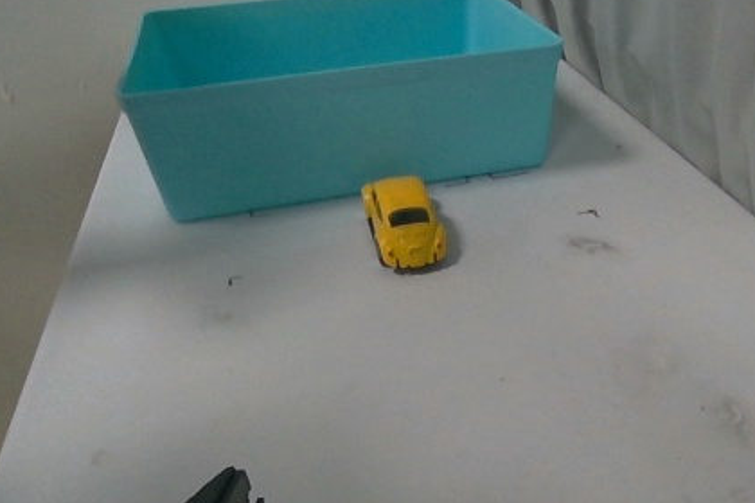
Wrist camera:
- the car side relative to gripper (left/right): left
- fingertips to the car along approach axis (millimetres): 362
